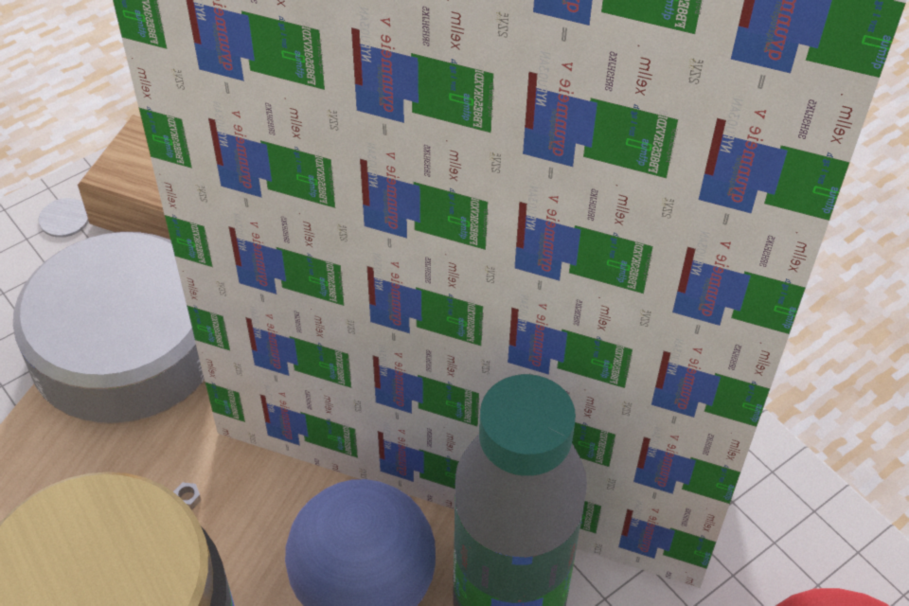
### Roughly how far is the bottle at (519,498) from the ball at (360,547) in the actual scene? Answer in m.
0.077

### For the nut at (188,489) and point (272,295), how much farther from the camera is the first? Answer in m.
0.075

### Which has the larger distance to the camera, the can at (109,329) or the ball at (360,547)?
can

